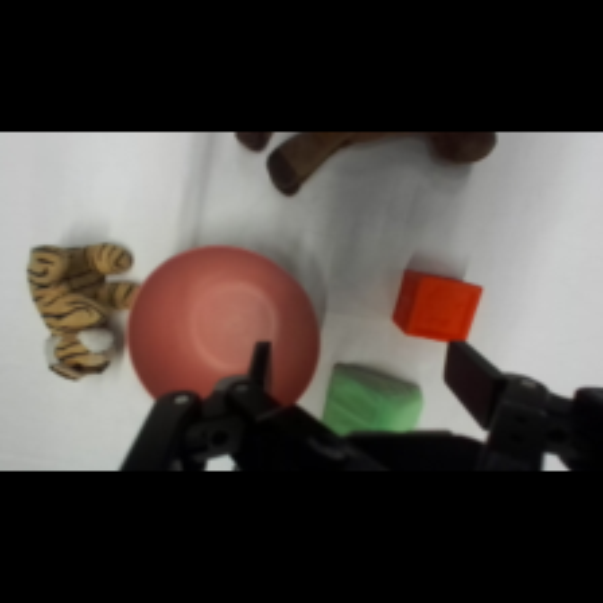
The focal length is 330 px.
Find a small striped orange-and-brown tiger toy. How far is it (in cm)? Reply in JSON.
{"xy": [71, 289], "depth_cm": 30.6}
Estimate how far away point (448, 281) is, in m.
0.294
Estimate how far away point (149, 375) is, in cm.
31.0
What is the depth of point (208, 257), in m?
0.295
